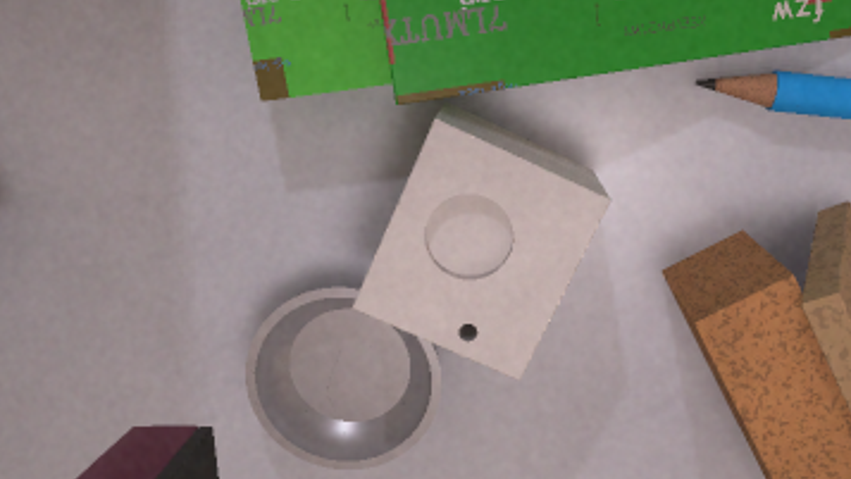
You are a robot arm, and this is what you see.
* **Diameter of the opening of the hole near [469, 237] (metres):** 0.03 m
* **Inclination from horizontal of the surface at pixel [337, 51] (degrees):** 0°
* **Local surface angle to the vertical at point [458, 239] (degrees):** 90°
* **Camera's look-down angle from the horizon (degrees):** 76°
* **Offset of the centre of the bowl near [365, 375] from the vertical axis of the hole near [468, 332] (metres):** 0.07 m
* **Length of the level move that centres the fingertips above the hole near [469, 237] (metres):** 0.03 m
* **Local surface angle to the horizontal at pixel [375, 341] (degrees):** 0°
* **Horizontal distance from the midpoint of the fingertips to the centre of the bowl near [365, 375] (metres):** 0.12 m
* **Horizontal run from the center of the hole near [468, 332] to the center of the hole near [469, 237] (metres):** 0.04 m
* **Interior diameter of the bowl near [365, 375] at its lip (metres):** 0.07 m
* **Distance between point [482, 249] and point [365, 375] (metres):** 0.10 m
